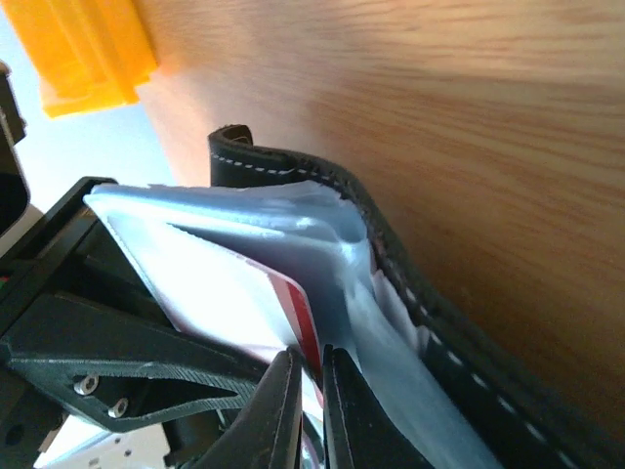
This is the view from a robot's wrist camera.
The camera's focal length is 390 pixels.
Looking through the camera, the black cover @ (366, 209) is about 7.2 centimeters away.
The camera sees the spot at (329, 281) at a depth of 8.1 centimeters.
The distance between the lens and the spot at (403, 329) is 7.2 centimeters.
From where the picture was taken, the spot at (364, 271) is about 7.3 centimeters away.
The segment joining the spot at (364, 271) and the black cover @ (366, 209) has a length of 1.2 centimeters.
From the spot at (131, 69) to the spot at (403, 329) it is 24.7 centimeters.
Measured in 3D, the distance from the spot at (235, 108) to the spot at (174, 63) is 8.7 centimeters.
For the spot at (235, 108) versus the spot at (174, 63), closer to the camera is the spot at (235, 108).
